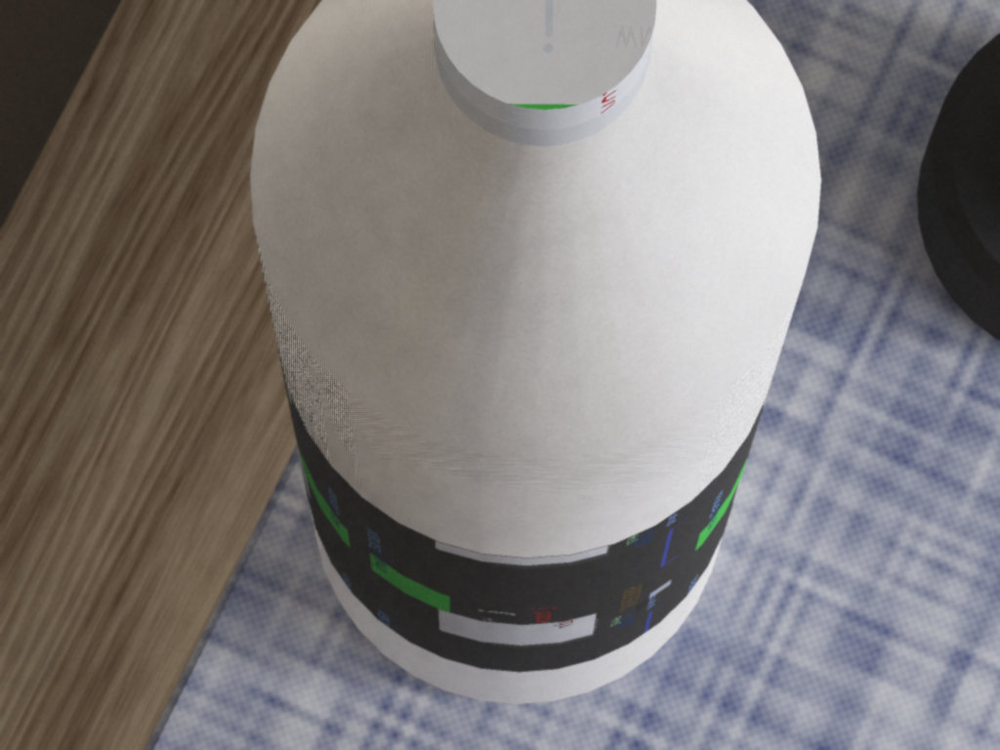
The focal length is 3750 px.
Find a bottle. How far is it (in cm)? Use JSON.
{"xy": [529, 314], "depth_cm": 54.5}
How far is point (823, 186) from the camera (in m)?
0.82
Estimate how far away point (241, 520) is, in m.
1.42
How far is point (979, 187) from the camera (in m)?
0.79
